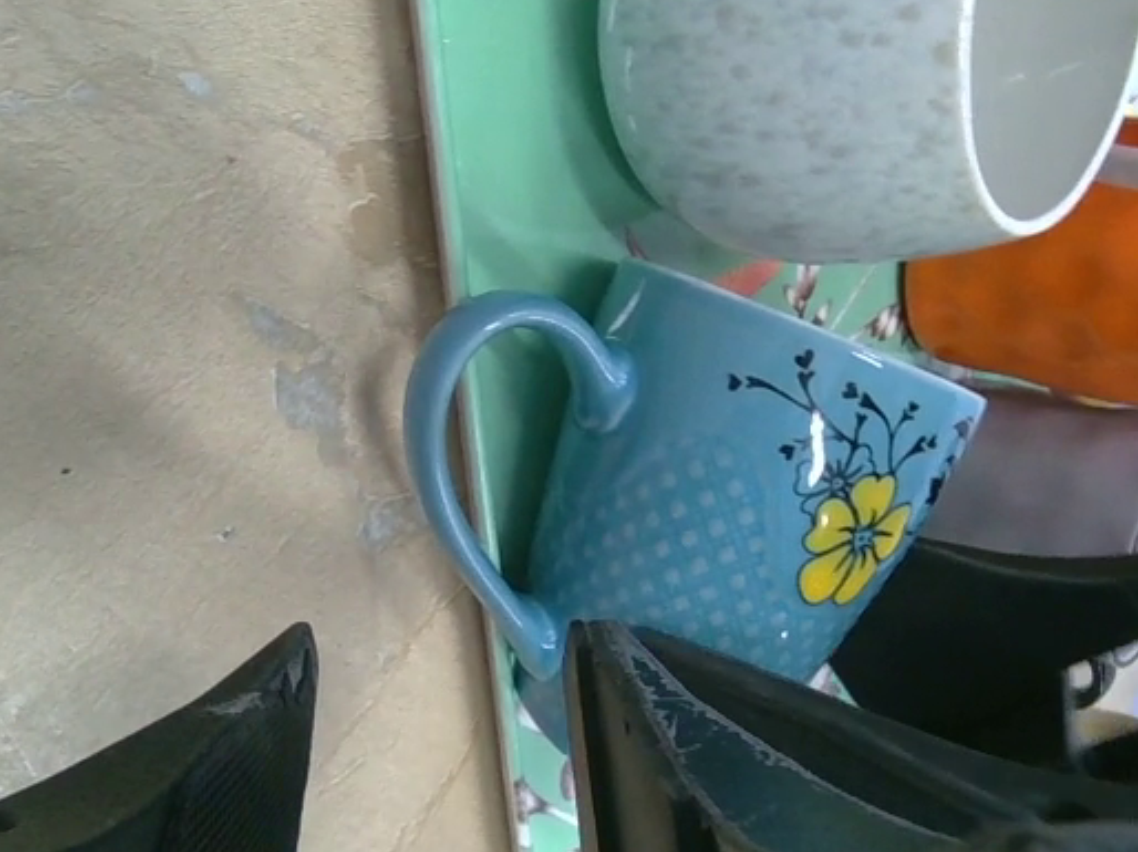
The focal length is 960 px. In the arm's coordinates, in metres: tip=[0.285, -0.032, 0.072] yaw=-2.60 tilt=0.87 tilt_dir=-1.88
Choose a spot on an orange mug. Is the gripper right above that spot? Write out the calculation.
Orange mug: at (1099, 306)
Spot straight below the gripper: (266, 535)
Gap right in the image ~ 0.227 m
Gap up in the image ~ 0.036 m
Image right, in the arm's axes = (cos(yaw), sin(yaw)) = (cos(-2.60), sin(-2.60)) = (-0.857, -0.516)
Image up, in the arm's axes = (-sin(yaw), cos(yaw)) = (0.516, -0.857)
Move = gap right * image right + gap up * image up = 0.227 * (-0.857, -0.516) + 0.036 * (0.516, -0.857) = (-0.176, -0.148) m
New position = tip + move = (0.285, -0.032) + (-0.176, -0.148) = (0.109, -0.180) m
Distance to move = sqrt((-0.176)**2 + (-0.148)**2) = 0.230 m
Lined up (within 0.02 m)? 0.230 >= 0.02, so no
